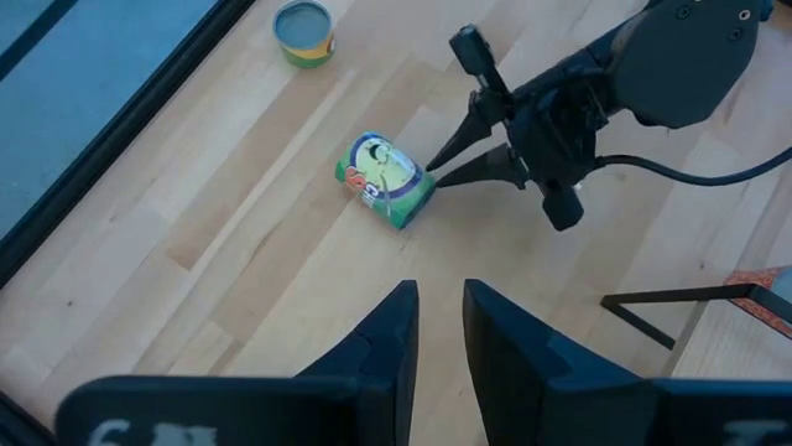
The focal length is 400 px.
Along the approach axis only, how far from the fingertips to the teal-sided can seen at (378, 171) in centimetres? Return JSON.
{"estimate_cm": 27.5}
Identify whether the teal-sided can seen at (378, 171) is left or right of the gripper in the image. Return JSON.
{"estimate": "left"}
